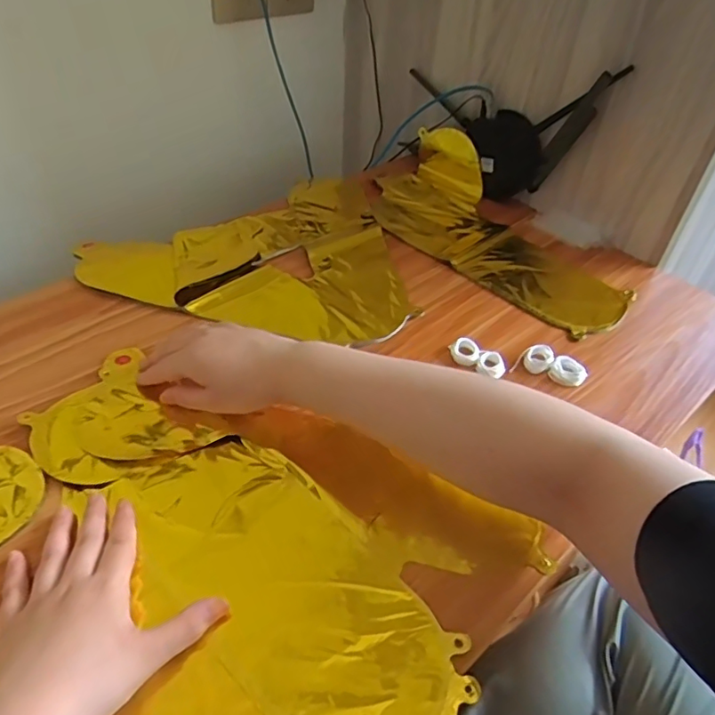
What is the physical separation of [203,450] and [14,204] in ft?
2.699

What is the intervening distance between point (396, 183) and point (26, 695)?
696mm

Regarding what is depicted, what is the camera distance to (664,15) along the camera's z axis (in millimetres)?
569

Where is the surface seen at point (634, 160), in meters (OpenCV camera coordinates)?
(0.328, -0.233, 0.657)

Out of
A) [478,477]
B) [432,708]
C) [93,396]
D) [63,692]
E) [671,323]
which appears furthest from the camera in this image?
[671,323]

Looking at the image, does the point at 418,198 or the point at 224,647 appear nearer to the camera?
the point at 224,647

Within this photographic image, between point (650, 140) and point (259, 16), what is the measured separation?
0.535 metres

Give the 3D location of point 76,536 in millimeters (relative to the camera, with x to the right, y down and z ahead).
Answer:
(-198, 127, 393)

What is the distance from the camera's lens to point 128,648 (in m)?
0.324

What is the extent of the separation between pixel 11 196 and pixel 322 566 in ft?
3.161

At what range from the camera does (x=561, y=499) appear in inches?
14.05

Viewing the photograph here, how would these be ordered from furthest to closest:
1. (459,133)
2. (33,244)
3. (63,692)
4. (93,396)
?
(33,244) > (459,133) > (93,396) > (63,692)

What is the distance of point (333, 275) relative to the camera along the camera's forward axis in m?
0.639

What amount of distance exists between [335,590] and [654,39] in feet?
2.058

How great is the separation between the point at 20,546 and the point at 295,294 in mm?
344

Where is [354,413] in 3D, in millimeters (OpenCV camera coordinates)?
(-2, 44, 429)

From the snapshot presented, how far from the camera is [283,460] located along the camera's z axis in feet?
1.502

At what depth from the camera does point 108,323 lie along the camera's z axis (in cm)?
57.4

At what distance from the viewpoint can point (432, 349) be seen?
0.563 metres

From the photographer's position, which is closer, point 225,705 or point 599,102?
point 225,705

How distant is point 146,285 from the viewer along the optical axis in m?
0.605

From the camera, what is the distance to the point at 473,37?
2.410ft

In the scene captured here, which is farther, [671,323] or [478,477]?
[671,323]
